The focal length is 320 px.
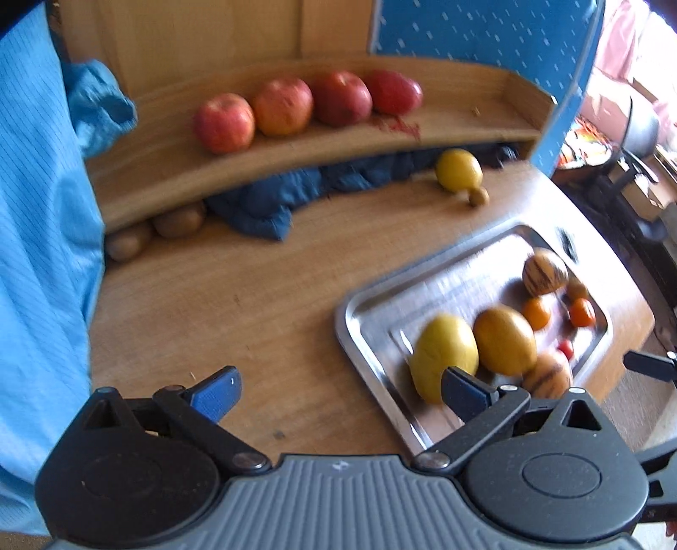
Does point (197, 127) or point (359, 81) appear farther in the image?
point (359, 81)

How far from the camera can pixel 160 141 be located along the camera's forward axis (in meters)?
0.280

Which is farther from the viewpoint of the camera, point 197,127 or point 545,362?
point 197,127

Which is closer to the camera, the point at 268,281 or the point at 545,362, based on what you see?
the point at 545,362

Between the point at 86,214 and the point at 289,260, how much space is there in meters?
0.206

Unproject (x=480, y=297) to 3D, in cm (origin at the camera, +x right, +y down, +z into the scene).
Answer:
(14.1, 0.4, 29.6)

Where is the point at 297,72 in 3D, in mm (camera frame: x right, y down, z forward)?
(-50, -253, 292)

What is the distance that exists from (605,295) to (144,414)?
0.483 metres

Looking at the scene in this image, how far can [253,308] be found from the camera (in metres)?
0.271

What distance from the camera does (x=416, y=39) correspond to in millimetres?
308

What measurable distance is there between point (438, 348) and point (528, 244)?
23.4 centimetres

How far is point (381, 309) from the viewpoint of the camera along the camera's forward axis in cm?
28.0

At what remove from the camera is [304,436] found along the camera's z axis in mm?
218

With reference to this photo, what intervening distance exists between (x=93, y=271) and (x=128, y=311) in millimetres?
60

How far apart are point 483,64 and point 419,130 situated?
237mm

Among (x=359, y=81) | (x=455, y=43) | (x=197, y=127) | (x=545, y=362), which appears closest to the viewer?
(x=545, y=362)

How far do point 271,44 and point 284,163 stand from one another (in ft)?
0.519

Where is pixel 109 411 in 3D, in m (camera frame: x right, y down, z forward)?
(-0.071, 0.036, 0.072)

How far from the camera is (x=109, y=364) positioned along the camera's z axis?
22.5 cm

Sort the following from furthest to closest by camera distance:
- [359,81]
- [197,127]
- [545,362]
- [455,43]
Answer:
[455,43] > [359,81] > [197,127] > [545,362]

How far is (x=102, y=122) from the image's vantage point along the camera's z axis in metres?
0.196

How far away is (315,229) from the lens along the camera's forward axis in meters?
0.325

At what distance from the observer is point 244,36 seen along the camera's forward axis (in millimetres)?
246
